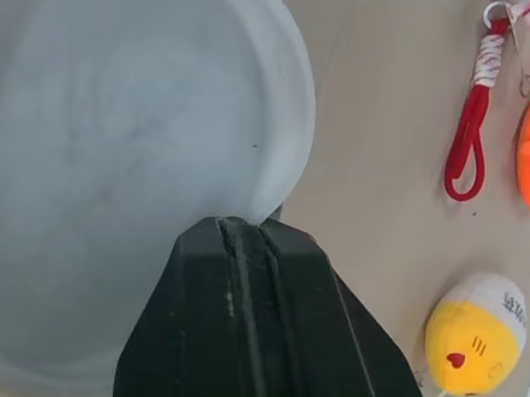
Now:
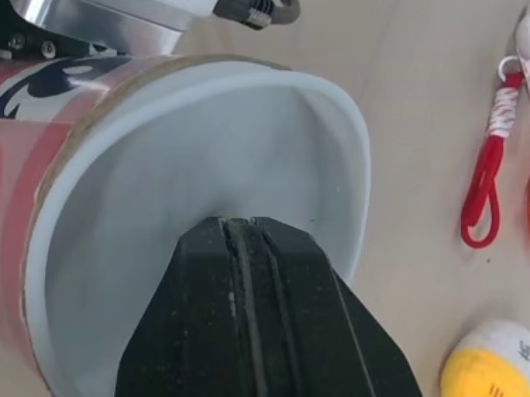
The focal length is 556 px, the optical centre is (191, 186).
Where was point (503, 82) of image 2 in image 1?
[489, 29]
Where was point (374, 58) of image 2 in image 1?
[350, 3]
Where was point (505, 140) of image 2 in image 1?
[490, 89]
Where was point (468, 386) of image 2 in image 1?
[451, 339]
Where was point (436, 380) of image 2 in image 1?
[420, 335]
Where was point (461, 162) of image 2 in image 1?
[445, 112]
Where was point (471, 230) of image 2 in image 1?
[455, 182]
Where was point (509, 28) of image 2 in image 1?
out of view
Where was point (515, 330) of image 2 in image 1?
[500, 282]
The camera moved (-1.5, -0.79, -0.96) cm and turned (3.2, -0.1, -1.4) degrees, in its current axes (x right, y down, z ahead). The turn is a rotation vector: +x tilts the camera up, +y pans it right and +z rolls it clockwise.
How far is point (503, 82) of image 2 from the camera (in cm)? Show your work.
Match in image 1: (489, 29)
Lens distortion: small
Without the rotation = (489, 29) rotated by (-3.2, 0.1, 1.4) degrees = (489, 69)
Disparity in x = 489 − 503 = -14 px
Pixels from centre = 489 − 191 = 298 px
Depth = (focal length × move right − pixels from centre × move ahead) ÷ disparity = (556 × (-1.5) − 298 × (-0.96)) ÷ (-14) = (-834 − (-286.08)) ÷ (-14) = -547.92 ÷ (-14) = 39.1 cm
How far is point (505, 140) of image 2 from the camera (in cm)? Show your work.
Match in image 1: (490, 89)
Lens distortion: small
Without the rotation = (490, 89) rotated by (-3.2, 0.1, 1.4) degrees = (491, 128)
Disparity in x = 491 − 505 = -14 px
Pixels from centre = 491 − 191 = 300 px
Depth = (focal length × move right − pixels from centre × move ahead) ÷ disparity = (556 × (-1.5) − 300 × (-0.96)) ÷ (-14) = (-834 − (-288)) ÷ (-14) = -546 ÷ (-14) = 39.0 cm
